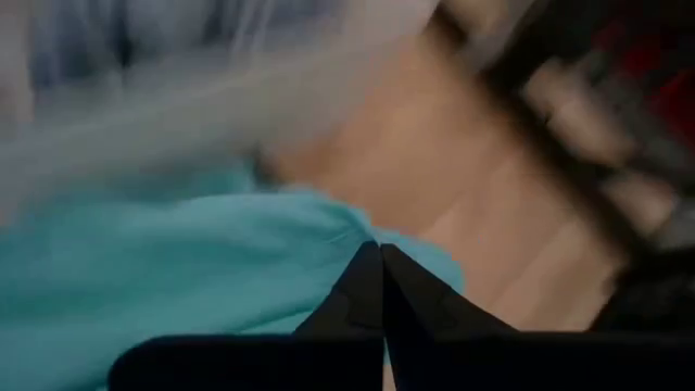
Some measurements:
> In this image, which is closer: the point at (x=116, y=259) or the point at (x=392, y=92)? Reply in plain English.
The point at (x=116, y=259), I think.
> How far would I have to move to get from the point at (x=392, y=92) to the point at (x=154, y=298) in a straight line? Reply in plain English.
Close to 15.5 in.
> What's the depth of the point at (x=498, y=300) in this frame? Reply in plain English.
Roughly 18.0 in from the viewpoint.
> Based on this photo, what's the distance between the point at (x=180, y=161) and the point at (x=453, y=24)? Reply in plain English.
Roughly 19.5 in.
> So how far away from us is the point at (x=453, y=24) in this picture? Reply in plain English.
Roughly 22.9 in from the viewpoint.
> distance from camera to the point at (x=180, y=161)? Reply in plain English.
Depth: 11.9 in.
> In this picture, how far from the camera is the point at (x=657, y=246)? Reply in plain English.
I'd estimate 21.2 in.
